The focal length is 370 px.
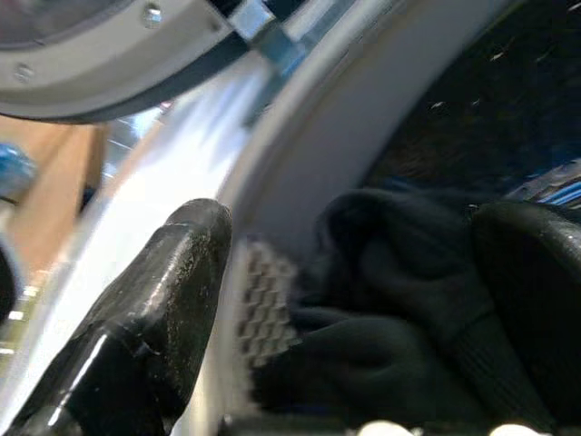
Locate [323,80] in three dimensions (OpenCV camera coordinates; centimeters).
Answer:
(1.4, -5.9, 16.2)

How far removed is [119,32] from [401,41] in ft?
0.427

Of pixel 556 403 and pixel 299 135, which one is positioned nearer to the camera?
pixel 556 403

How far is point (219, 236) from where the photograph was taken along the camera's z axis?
0.079 meters

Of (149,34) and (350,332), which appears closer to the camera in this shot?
(350,332)

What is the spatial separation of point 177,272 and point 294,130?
12.0 cm

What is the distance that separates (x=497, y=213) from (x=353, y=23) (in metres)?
0.106

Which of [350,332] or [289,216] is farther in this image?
[289,216]

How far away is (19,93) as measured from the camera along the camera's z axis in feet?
0.616

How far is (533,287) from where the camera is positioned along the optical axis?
0.249ft

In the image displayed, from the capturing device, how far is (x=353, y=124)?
189mm

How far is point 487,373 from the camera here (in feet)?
0.287

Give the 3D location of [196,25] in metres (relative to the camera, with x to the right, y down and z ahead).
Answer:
(-0.043, -0.085, 0.165)

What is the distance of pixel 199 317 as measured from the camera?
0.070 meters

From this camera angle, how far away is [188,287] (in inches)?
2.53

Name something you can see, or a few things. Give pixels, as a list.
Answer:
- black garment (390, 299)

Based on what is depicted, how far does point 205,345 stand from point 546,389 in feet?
0.223

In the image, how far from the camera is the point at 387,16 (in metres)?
0.156
